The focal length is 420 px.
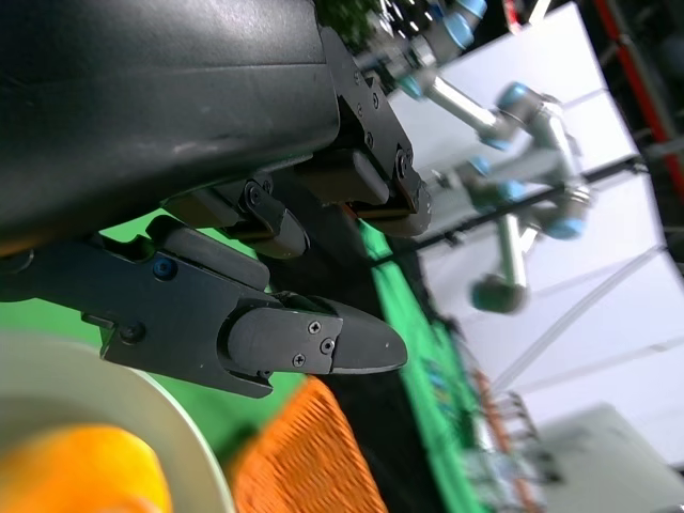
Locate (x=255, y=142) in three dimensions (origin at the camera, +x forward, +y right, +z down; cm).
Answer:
(7.6, -1.7, -2.1)

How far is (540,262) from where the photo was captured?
70.40 inches

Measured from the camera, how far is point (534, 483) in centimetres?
125.3

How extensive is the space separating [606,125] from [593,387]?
1101 millimetres

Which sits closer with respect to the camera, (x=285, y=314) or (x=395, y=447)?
(x=285, y=314)

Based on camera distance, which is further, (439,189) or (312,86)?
(439,189)

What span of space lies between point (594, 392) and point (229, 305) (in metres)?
2.123

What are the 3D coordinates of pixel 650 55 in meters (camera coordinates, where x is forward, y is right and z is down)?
(3.027, 2.209, -1.484)

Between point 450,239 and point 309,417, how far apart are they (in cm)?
47.2

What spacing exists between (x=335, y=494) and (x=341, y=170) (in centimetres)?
37.9

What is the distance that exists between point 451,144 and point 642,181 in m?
0.771

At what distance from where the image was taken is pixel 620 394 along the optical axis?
5.908 ft

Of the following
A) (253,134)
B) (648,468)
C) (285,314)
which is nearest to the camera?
(253,134)

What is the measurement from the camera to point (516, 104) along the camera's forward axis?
1.427 m

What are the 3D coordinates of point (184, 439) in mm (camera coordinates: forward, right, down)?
(215, -85, 94)

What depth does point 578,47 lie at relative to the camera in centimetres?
154.6

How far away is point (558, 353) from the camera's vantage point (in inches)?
71.09

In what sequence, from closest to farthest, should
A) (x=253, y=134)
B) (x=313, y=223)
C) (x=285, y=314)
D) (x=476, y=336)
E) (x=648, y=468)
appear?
(x=253, y=134) < (x=285, y=314) < (x=313, y=223) < (x=648, y=468) < (x=476, y=336)

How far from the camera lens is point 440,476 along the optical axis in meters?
0.841

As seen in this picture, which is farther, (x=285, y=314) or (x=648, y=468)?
(x=648, y=468)

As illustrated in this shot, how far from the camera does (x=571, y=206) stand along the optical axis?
1.458 m

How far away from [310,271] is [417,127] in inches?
42.93

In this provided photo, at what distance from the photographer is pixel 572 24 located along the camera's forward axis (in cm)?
153.6
